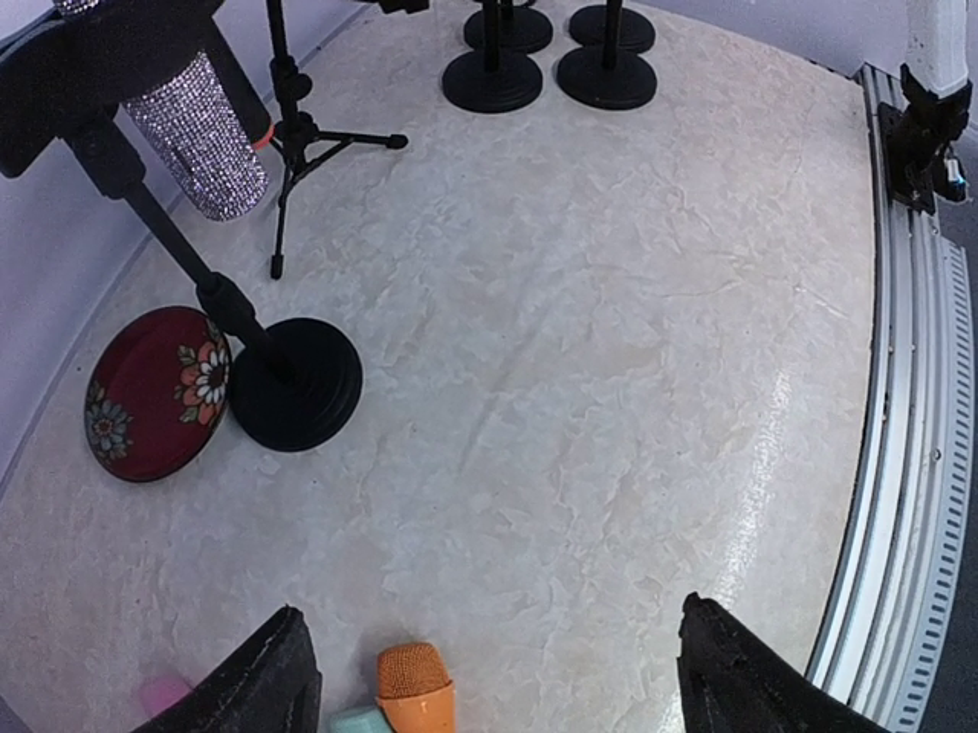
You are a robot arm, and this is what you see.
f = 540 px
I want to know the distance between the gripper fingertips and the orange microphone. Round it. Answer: 24 cm.
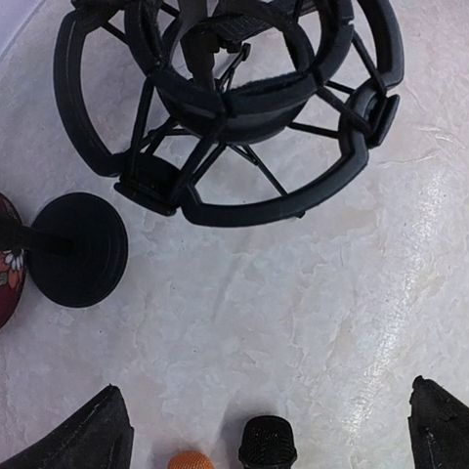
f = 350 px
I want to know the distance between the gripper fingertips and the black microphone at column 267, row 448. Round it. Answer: 19 cm.
